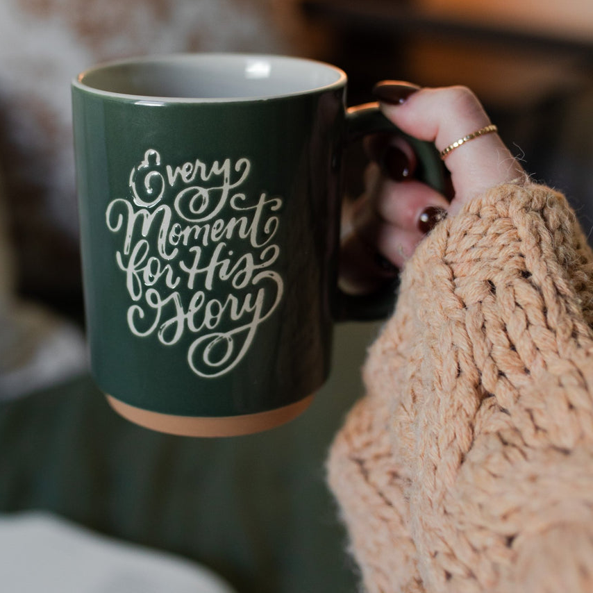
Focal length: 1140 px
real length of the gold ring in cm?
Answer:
1.9 cm.
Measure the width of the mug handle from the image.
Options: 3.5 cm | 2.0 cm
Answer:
3.5 cm
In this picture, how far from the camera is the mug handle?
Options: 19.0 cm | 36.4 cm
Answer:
36.4 cm
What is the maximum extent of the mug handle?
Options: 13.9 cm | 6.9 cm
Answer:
6.9 cm
